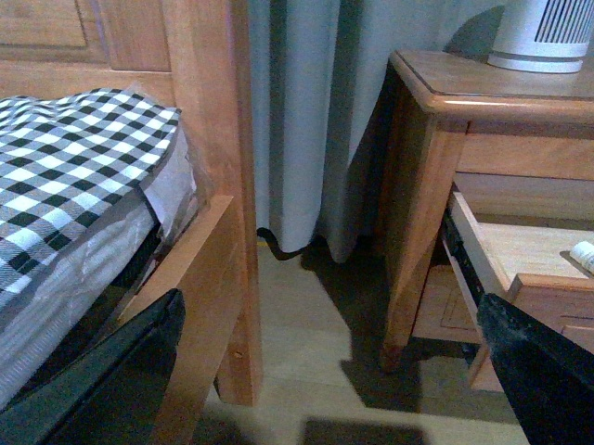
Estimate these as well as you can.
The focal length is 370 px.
1. If I wanted my jaws lined up with the black-and-white checked cover seen at (64, 158), how far would I slide sideways? Answer in centimeters. Digits only. Count right as positive.
-16.5
2. i need the depth for the black-and-white checked cover seen at (64, 158)
Answer in centimeters. Digits only.
24.7
